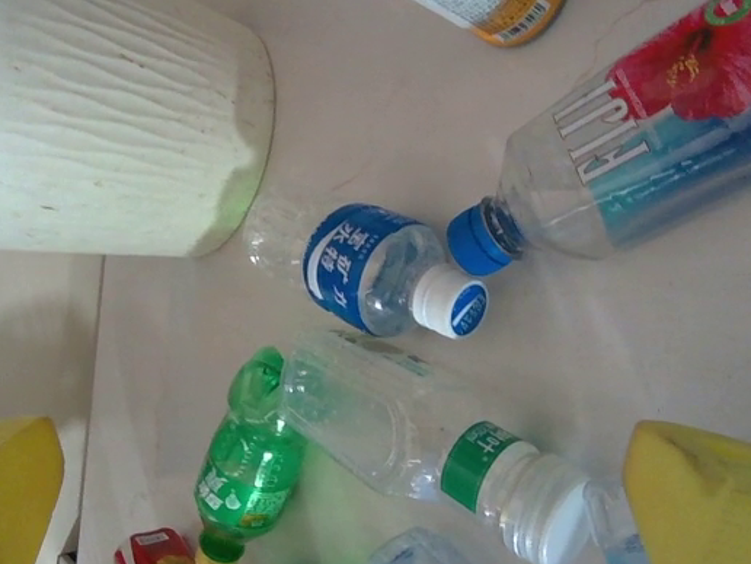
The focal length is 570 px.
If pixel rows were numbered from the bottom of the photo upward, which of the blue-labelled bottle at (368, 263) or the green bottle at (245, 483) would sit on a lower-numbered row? the green bottle
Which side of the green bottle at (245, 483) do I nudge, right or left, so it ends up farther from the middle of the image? right
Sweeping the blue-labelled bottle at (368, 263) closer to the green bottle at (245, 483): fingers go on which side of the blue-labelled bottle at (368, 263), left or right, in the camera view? right
